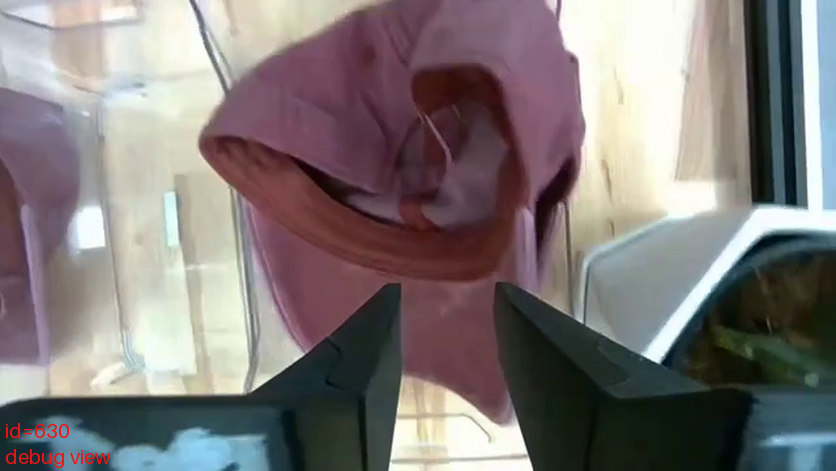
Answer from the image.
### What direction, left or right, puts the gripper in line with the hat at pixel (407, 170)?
I'm going with left.

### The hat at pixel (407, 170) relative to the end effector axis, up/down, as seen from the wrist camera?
0.4 centimeters up.

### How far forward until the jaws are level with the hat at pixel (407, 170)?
14.3 centimeters in the pointing direction.

